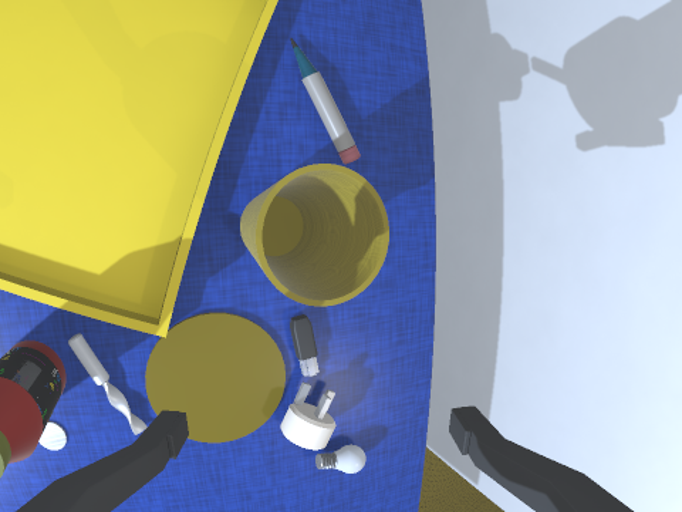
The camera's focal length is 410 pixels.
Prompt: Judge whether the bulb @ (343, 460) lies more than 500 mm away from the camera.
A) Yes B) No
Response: B

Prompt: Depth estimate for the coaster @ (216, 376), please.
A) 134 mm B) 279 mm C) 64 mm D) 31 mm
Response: B

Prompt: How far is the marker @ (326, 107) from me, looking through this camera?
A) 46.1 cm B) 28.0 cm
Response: B

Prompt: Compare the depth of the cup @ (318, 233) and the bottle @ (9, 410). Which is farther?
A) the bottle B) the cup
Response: B

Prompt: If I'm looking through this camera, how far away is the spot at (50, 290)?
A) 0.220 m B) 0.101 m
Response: A

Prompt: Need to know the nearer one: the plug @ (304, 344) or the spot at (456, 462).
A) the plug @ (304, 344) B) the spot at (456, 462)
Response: A

